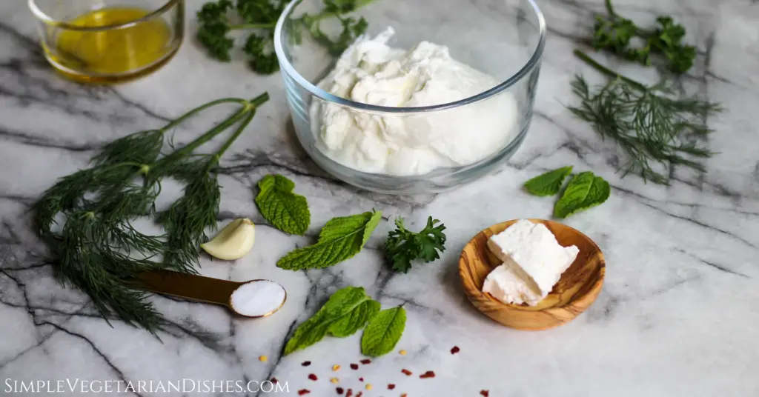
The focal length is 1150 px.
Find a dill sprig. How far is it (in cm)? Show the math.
Position in the image: (131, 198)
Edge pixels: (70, 282), (263, 93)
Apparent size = sqrt((263 - 70)^2 + (282 - 93)^2) = 270 px
Actual size: about 16.2 cm
Depth = focal length * actual size / apparent size = 1150 * 16.2 / 270 = 69.0 cm
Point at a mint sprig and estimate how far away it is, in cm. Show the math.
Position in the image: (350, 322)
Edge pixels: (295, 329), (405, 318)
Apparent size = sqrt((405 - 295)^2 + (329 - 318)^2) = 111 px
Actual size: about 6.0 cm
Depth = focal length * actual size / apparent size = 1150 * 6.0 / 111 = 62.2 cm
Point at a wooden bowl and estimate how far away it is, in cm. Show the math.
Position in the image: (556, 301)
Edge pixels: (462, 280), (602, 281)
Apparent size = sqrt((602 - 462)^2 + (281 - 280)^2) = 140 px
Actual size: about 7.7 cm
Depth = focal length * actual size / apparent size = 1150 * 7.7 / 140 = 63.2 cm
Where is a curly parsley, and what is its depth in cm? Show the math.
Position in the image: (413, 244)
Edge pixels: (385, 255), (444, 234)
Apparent size = sqrt((444 - 385)^2 + (255 - 234)^2) = 63 px
Actual size: about 3.6 cm
Depth = focal length * actual size / apparent size = 1150 * 3.6 / 63 = 65.7 cm
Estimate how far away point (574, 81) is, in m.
0.790
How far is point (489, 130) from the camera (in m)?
0.675
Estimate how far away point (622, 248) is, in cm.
66.8
